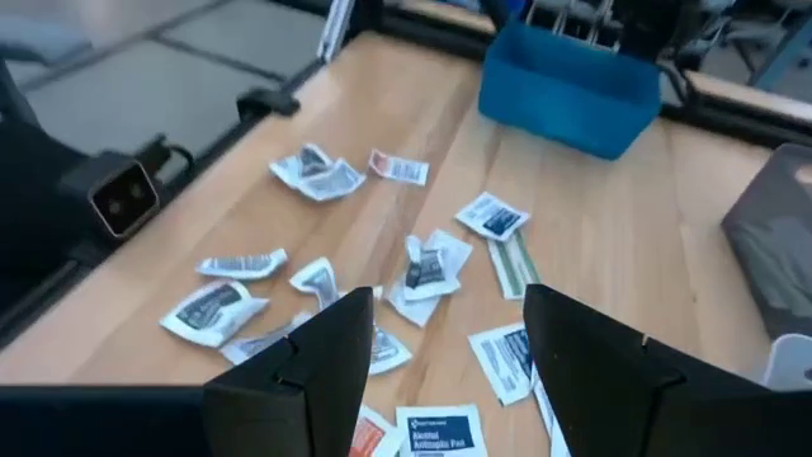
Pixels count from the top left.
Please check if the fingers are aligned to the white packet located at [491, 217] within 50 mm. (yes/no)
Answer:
no
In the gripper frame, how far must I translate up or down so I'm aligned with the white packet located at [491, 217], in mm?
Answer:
It's 63 mm down in the gripper's frame.
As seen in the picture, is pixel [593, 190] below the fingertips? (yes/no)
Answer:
No.
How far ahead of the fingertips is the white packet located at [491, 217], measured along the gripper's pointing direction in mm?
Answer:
I'd say 245 mm.
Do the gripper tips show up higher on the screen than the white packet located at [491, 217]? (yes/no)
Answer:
No.
